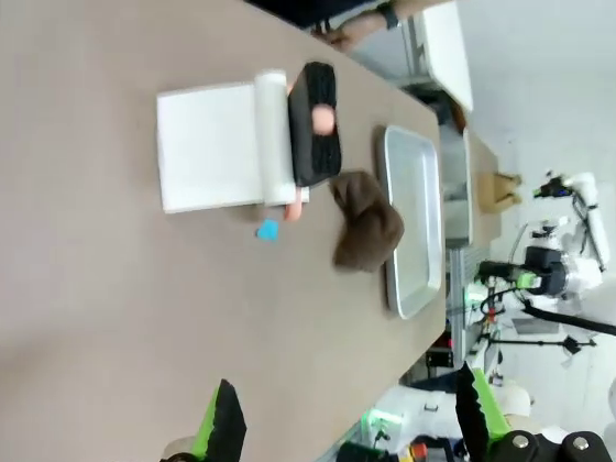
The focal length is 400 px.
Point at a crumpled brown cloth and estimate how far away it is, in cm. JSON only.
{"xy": [365, 224], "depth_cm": 56.1}
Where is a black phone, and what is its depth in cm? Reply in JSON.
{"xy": [312, 122], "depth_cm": 24.7}
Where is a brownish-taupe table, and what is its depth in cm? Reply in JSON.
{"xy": [78, 307], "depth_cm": 24.0}
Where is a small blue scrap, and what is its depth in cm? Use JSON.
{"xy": [267, 230], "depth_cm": 42.1}
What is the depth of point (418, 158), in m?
0.86
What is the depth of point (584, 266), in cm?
67.4
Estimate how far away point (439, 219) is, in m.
0.93
